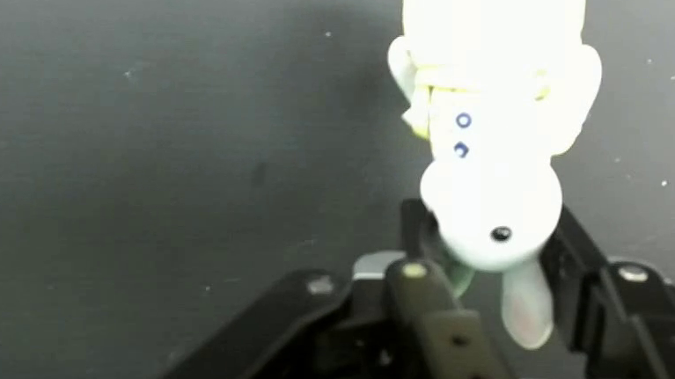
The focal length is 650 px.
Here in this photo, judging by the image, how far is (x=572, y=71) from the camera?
0.460ft

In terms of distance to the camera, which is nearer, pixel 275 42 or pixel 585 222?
pixel 275 42

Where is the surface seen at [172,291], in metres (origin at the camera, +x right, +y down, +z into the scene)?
(-0.059, 0.036, 0.235)

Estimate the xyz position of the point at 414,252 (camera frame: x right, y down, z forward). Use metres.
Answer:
(0.017, 0.014, 0.141)

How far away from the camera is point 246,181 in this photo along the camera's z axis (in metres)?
0.226

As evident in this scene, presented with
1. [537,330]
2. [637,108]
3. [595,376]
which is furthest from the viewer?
[637,108]

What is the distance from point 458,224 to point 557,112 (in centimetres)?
3.4

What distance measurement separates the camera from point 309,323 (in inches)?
4.33

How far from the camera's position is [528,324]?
157 millimetres

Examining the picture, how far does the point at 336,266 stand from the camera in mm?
238

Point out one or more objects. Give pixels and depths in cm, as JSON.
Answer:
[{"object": "white toy", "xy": [495, 29], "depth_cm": 14.0}]

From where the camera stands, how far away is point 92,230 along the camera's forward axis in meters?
0.226

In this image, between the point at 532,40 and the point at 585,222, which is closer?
the point at 532,40

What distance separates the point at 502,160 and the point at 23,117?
155 millimetres

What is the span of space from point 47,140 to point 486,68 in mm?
147

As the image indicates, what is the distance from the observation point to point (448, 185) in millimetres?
151

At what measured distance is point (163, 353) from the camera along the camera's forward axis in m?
0.243

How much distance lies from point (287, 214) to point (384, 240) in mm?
37
